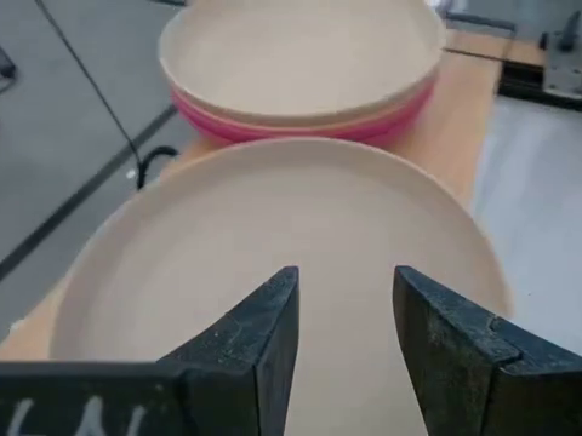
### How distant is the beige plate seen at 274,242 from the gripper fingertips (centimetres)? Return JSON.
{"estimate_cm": 11.9}

